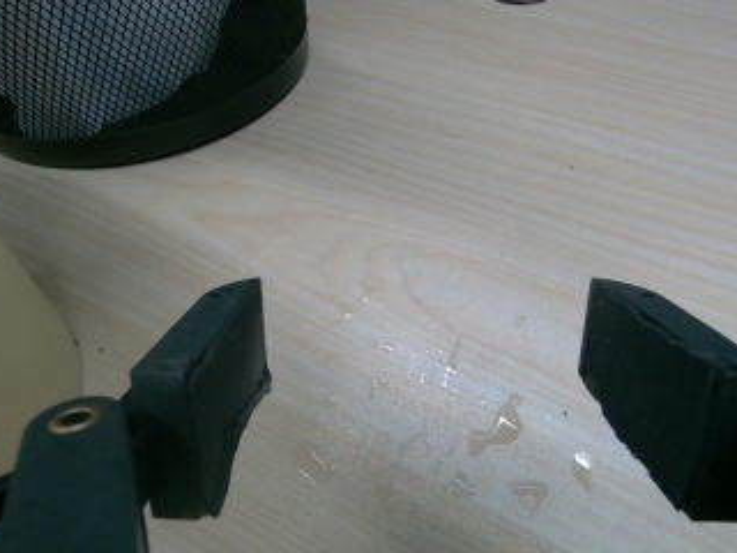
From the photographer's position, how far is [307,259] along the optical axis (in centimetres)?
19.4

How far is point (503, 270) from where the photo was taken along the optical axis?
0.612 ft

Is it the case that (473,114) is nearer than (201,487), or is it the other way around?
(201,487)

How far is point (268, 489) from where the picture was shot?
14.1 cm

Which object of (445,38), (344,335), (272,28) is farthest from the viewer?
(445,38)

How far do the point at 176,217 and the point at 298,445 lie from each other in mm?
114

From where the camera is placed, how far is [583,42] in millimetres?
294

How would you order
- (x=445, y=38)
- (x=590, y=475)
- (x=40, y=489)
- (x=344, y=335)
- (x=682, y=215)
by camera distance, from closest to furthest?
(x=40, y=489) < (x=590, y=475) < (x=344, y=335) < (x=682, y=215) < (x=445, y=38)

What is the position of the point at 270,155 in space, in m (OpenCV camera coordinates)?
(-0.045, -0.056, 0.234)

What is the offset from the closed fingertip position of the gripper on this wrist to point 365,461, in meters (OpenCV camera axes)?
(-0.012, 0.047, 0.033)

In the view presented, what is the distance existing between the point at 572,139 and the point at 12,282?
23.0 cm

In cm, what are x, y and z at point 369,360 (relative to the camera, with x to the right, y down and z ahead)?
(0.0, 2.8, 16.5)

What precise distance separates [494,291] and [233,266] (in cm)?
9.8

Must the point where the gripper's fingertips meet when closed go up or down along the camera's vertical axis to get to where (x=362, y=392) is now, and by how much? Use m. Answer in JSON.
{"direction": "down", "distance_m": 0.030}

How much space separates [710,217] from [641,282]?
51mm

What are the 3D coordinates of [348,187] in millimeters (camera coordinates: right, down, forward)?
(-8, -39, 219)

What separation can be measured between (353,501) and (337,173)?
0.455 ft

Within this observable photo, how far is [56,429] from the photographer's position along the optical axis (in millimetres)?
61

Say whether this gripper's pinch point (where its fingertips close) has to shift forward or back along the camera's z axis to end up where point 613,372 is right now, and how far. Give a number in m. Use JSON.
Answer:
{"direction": "back", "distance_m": 0.024}

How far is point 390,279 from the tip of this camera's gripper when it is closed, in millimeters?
74

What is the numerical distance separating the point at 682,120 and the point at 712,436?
0.229 metres

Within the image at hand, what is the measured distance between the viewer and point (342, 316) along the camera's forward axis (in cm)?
17.6

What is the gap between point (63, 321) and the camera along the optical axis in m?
0.175

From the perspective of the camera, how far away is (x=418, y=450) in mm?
146

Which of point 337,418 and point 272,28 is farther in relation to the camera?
point 272,28

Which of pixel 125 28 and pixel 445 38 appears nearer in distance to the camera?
pixel 125 28

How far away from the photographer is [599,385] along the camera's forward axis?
93 mm
